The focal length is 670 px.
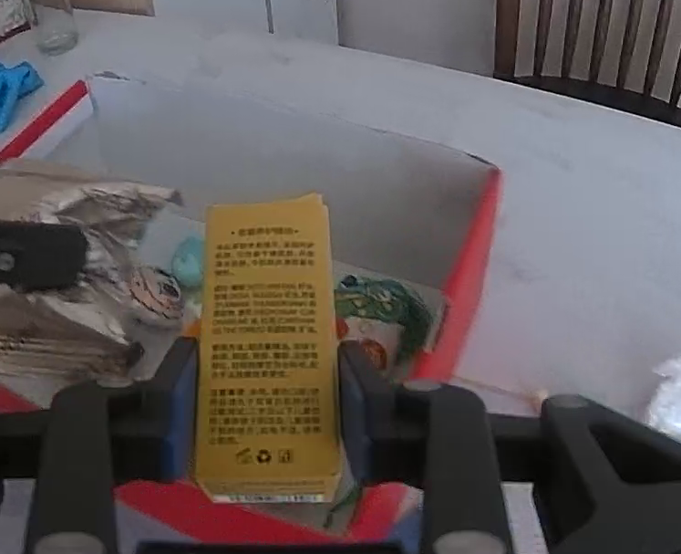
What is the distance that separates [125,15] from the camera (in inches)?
27.48

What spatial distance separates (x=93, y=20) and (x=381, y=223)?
1.601 feet

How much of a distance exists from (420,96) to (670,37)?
0.733 metres

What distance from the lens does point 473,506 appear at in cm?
7.0

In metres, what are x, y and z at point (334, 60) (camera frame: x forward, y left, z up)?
(0.609, 0.004, 0.199)

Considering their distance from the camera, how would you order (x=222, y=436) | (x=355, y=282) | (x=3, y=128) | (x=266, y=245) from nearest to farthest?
(x=222, y=436) < (x=266, y=245) < (x=355, y=282) < (x=3, y=128)

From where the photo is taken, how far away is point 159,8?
0.734 metres

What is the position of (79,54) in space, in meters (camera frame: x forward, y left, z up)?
(0.646, 0.271, 0.230)

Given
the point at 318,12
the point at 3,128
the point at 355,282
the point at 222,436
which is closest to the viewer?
the point at 222,436

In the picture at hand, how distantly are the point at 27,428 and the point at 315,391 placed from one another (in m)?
0.062

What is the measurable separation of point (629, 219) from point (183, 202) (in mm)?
322

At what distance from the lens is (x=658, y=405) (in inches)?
13.78

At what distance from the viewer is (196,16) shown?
2.669ft

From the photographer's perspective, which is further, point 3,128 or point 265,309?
point 3,128

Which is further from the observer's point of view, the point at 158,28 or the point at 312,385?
the point at 158,28

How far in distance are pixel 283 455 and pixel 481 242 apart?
8.90 inches

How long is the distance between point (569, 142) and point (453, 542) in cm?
51.1

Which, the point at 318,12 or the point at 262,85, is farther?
the point at 318,12

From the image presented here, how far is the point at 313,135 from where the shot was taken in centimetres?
38.3

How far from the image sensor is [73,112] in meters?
0.412

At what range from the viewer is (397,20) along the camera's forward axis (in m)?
1.289

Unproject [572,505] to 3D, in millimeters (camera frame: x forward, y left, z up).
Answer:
(76, -28, -28)

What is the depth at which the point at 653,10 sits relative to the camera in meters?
1.019
